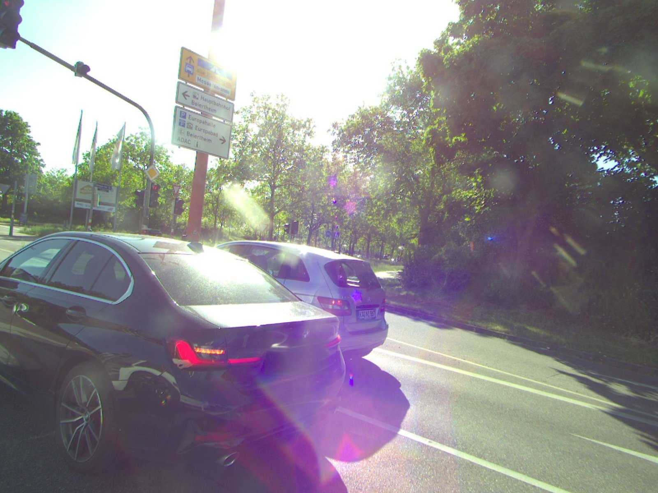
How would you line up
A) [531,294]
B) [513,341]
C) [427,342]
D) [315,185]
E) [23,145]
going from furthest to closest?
[23,145] > [315,185] > [531,294] > [513,341] > [427,342]

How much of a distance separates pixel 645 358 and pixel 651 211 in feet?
14.2

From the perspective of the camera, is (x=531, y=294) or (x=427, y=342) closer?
(x=427, y=342)

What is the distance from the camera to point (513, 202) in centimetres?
1317

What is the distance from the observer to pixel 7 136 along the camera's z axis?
178 feet

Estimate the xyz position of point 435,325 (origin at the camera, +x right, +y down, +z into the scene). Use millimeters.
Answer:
(3022, 2159, 11344)

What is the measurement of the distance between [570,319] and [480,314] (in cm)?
254

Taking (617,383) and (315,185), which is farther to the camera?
(315,185)

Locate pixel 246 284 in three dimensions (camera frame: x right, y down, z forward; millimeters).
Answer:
(-671, 297, 3297)

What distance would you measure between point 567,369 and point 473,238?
1095 centimetres

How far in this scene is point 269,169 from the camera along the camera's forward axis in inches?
1506

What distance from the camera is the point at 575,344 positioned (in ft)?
32.0

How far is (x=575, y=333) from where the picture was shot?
11016 millimetres

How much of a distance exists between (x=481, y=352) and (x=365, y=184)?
72.1ft

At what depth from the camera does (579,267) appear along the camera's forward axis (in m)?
14.0

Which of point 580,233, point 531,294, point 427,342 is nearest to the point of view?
point 427,342

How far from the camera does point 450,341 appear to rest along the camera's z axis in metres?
9.10

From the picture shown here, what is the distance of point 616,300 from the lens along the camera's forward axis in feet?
37.7

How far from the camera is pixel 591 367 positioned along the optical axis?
828 cm

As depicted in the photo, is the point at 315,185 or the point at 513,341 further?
the point at 315,185

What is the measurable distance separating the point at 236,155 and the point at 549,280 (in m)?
27.2

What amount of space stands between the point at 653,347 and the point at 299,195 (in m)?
25.9

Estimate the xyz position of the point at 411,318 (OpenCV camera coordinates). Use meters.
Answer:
(2.53, 2.13, 12.39)
